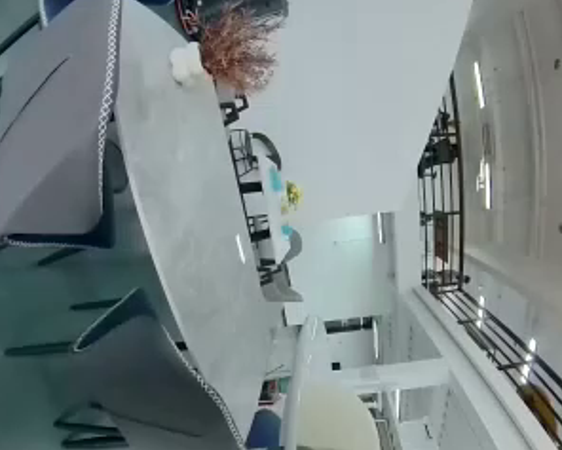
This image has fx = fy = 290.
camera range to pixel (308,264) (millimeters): 5971
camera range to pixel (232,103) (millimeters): 1809
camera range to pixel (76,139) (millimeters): 301
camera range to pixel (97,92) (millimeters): 297
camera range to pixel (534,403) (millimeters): 2155
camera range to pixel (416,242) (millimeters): 4875
